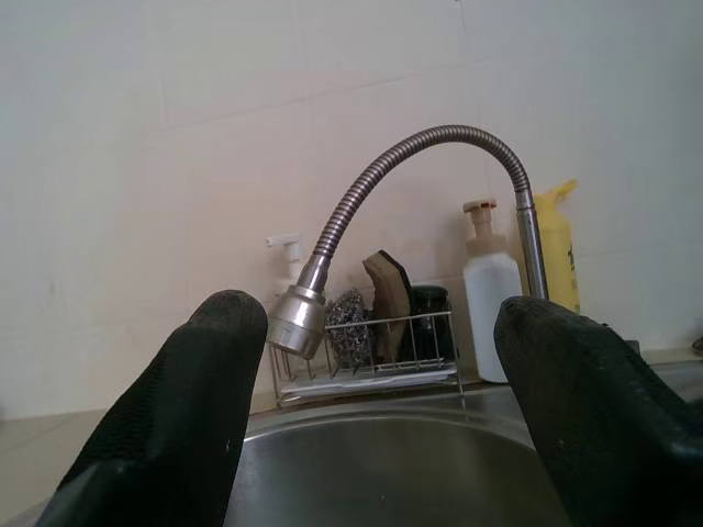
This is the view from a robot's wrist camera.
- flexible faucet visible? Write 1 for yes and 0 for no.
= 1
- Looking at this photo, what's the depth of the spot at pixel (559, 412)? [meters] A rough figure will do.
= 0.07
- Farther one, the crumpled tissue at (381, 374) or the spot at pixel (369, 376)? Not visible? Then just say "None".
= None
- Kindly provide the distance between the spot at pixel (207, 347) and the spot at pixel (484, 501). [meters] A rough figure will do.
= 0.38
